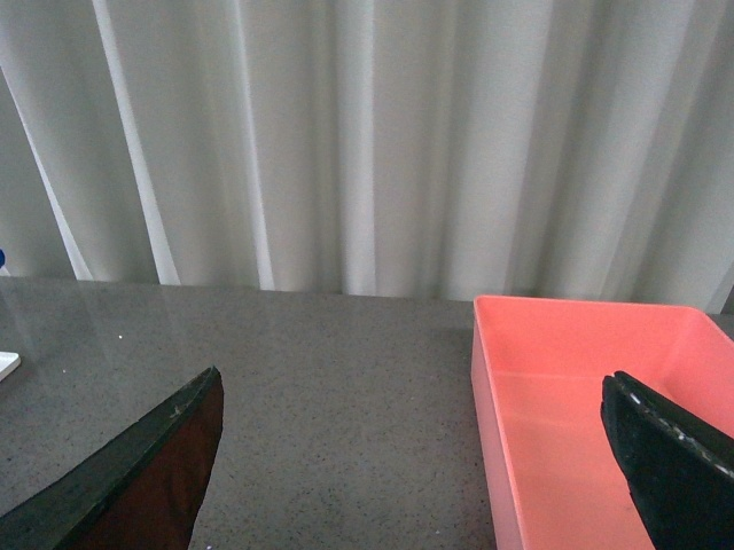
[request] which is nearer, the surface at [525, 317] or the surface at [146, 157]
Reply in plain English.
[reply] The surface at [525, 317] is the nearer one.
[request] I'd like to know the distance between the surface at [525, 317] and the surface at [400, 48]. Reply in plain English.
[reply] Roughly 34.4 centimetres.
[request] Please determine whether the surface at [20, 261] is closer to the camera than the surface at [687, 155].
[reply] nope
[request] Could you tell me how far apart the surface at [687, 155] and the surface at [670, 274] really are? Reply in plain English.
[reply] I get 17.6 centimetres.
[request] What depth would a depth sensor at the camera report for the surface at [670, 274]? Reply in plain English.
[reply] Roughly 67.3 centimetres.
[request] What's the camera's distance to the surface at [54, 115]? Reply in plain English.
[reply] Roughly 61.3 centimetres.
